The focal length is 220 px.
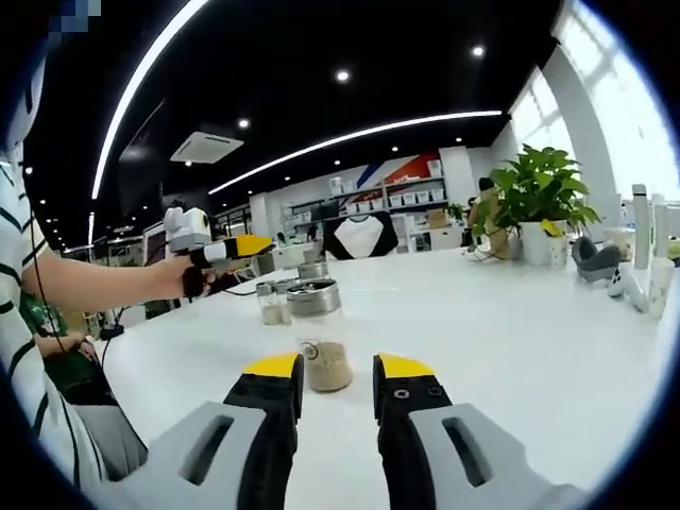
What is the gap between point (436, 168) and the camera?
4448 mm

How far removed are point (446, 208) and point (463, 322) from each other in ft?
9.982

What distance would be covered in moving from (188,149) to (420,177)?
15.470 feet

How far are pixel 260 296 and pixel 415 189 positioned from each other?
5.061 metres

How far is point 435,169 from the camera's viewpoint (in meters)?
4.459

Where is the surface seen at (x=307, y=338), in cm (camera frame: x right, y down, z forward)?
(-3.0, 8.3, 20.9)

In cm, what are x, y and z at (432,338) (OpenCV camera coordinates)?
(13.8, 12.2, 28.8)

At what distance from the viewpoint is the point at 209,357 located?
1.018 ft

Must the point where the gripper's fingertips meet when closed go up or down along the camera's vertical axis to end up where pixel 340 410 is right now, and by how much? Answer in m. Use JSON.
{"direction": "down", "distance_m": 0.099}

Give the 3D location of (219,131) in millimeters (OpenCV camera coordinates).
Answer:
(-1668, -1736, 2480)

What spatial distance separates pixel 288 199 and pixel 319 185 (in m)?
0.876

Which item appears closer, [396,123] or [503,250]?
[503,250]

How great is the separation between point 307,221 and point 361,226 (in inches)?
166.85

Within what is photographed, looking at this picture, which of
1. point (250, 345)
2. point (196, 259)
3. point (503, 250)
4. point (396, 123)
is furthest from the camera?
point (396, 123)

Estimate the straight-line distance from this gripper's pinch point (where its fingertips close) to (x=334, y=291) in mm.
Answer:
89

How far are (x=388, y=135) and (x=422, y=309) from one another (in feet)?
15.922

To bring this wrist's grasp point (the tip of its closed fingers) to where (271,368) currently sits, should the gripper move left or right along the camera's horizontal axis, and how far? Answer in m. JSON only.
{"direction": "left", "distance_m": 0.042}

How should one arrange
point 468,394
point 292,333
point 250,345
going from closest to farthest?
point 468,394 → point 250,345 → point 292,333

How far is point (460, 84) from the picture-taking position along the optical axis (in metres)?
2.296

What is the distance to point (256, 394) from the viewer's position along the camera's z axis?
0.070 meters

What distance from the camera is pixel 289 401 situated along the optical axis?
6.9 cm

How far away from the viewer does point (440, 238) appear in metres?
2.614

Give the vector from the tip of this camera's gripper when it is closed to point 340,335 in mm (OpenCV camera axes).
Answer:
(-9, 28, 92)

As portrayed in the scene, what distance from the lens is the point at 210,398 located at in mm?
200

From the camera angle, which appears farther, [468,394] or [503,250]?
[503,250]

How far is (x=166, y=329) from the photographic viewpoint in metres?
0.439

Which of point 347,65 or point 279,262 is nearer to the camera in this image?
point 347,65
